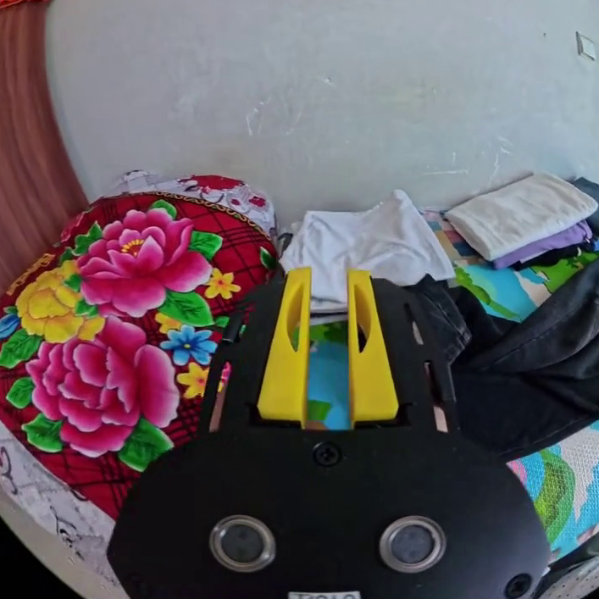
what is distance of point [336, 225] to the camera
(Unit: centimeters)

roughly 65.4 centimeters

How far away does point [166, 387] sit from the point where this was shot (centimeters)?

roughly 36.1 centimeters

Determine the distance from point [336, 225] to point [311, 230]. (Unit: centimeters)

roughly 8.1 centimeters

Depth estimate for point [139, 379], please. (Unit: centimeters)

roughly 35.3 centimeters

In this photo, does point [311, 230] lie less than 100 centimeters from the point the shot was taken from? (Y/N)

Y

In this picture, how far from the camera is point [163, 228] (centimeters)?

roughly 52.9 centimeters

